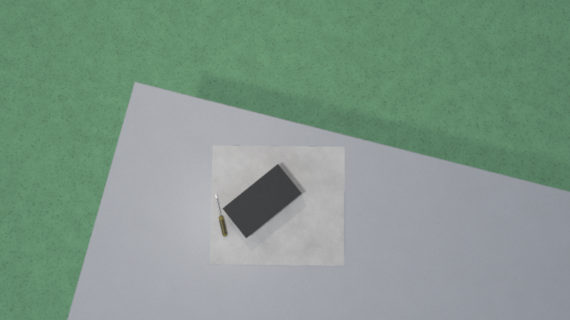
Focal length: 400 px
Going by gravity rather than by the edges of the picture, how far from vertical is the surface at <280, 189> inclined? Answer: ~90 degrees
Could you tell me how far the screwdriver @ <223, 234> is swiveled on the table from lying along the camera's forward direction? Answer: ~9 degrees
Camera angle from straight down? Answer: ~4 degrees
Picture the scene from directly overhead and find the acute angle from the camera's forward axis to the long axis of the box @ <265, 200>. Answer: ~55 degrees
